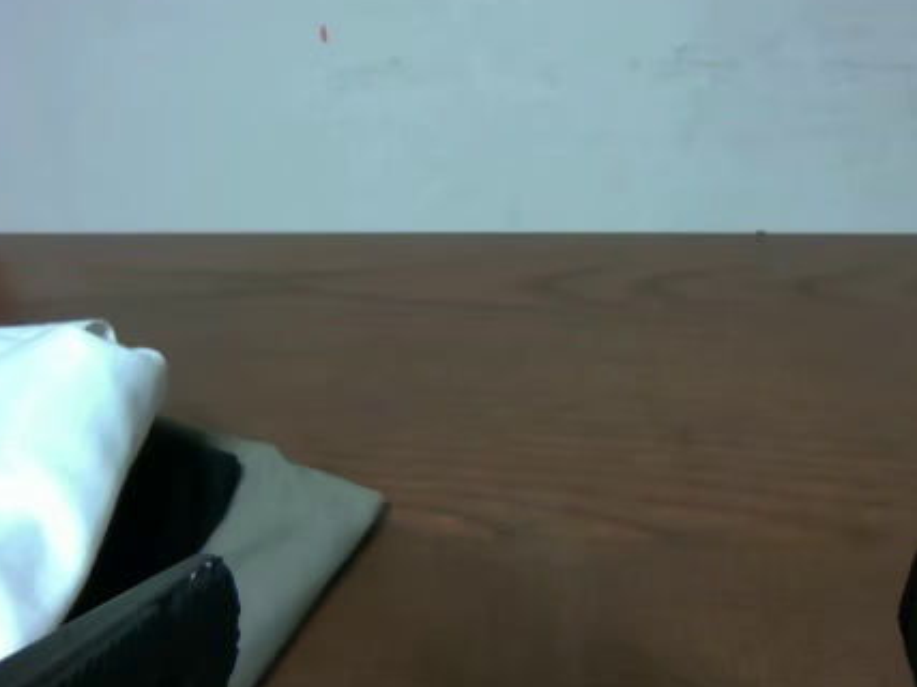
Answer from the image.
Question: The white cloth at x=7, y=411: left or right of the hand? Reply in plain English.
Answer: The lateral correction needed for the white cloth at x=7, y=411 is to the left.

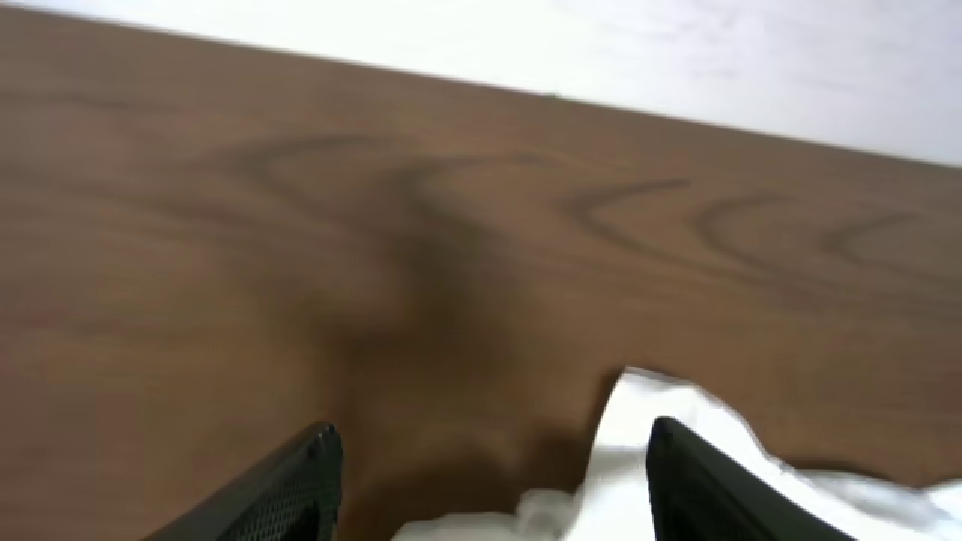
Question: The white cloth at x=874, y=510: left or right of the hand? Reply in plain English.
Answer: The lateral correction needed for the white cloth at x=874, y=510 is to the right.

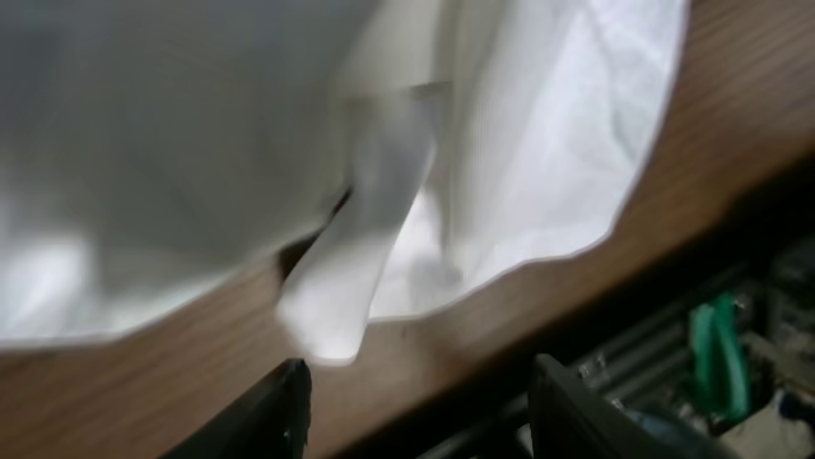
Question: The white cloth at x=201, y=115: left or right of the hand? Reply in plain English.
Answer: The lateral correction needed for the white cloth at x=201, y=115 is to the left.

